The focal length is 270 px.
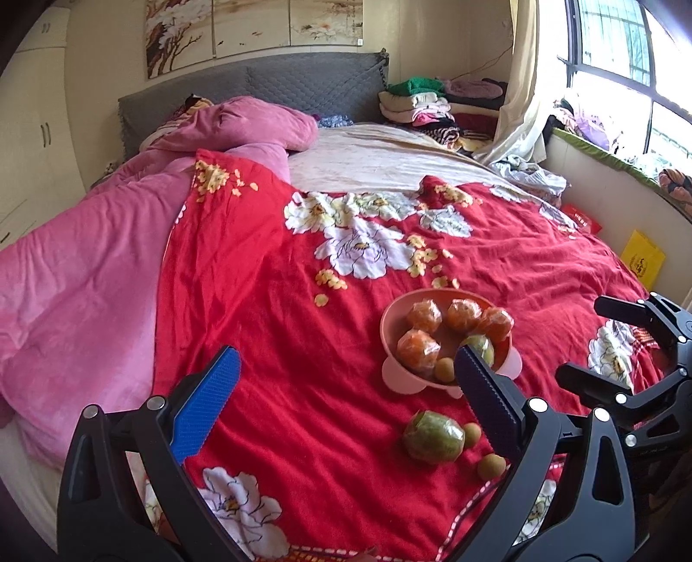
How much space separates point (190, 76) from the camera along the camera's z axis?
1291 millimetres

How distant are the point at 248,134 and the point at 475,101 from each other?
5.388 ft

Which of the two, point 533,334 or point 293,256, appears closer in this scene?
point 533,334

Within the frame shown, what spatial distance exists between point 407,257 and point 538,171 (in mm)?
1459

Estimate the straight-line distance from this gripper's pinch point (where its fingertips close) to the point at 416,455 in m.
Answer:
0.13

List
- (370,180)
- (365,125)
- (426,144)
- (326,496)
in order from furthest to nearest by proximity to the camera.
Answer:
(365,125) → (426,144) → (370,180) → (326,496)

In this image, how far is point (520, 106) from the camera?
1.19 meters

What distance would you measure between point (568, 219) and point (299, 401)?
71.1 cm

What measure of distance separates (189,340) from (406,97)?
185.3 centimetres

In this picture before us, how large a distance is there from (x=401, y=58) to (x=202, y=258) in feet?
7.63

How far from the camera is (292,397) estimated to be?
23.8 cm

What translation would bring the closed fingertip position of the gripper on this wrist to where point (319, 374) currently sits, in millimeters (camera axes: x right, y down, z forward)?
(-25, 62, 120)

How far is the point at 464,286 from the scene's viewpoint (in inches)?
13.34

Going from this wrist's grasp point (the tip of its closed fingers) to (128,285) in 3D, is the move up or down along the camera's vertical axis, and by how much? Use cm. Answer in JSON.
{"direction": "up", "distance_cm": 2.4}

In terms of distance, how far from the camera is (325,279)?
1.138 feet

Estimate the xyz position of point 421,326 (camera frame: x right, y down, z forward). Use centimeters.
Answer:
(8.1, 5.4, 27.7)

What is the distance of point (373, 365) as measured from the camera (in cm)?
25.3

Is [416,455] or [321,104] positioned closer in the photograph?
[416,455]

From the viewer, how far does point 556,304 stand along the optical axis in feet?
0.99

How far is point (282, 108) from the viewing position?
840 mm

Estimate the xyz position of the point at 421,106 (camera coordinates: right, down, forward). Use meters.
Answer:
(0.487, -1.098, 1.421)

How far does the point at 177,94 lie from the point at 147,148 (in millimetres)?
1134

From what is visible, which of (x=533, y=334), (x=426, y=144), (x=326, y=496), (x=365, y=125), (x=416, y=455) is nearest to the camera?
(x=326, y=496)

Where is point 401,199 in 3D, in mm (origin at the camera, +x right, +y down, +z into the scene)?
(129, -178, 587)

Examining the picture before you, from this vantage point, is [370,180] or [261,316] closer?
[261,316]

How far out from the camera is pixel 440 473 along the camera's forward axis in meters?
0.17

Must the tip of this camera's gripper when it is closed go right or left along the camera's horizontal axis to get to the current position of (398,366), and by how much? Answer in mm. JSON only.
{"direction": "right", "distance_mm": 52}
